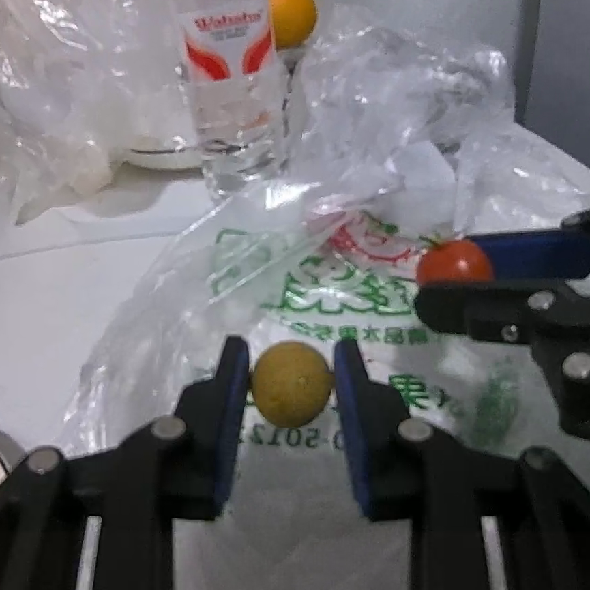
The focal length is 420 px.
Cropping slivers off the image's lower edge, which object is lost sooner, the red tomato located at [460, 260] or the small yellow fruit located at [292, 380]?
the small yellow fruit
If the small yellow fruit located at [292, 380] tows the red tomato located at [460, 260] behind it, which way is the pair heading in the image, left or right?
left
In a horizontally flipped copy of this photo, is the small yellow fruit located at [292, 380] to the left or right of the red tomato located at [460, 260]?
right
